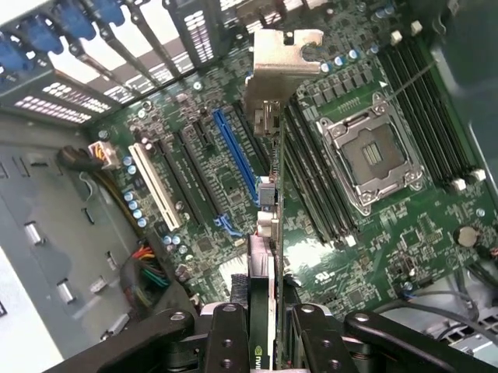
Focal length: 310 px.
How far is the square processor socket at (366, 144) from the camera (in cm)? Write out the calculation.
True size ≈ 8.2 cm
Edges: (353, 116), (390, 194)
Size in pixels = sqrt((390 - 353)^2 + (194 - 116)^2) = 86 px
Depth = focal length * true size / size in pixels = 310 * 8.2 / 86 = 29.6 cm
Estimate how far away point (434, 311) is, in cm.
26.4
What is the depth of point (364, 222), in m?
0.297
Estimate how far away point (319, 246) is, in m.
0.297
